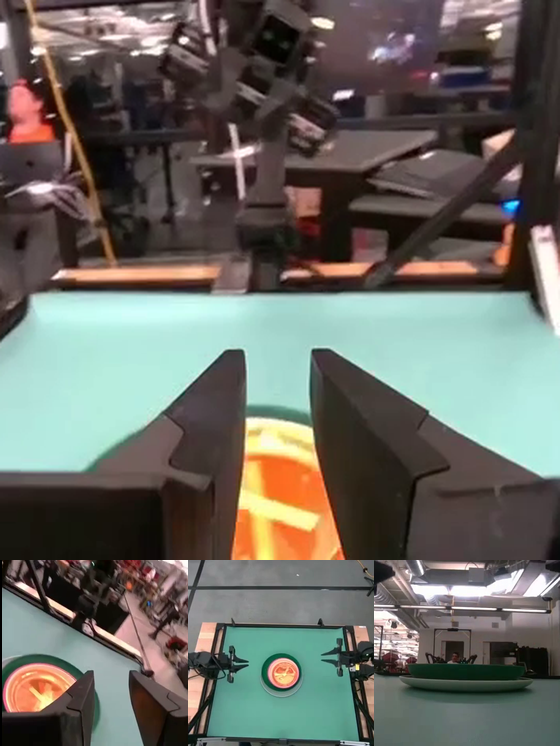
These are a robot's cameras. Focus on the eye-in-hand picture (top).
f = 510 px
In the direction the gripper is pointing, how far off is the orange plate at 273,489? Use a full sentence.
Looking down the gripper's axis, the fingertips are behind the orange plate at 273,489 by 8.2 inches.
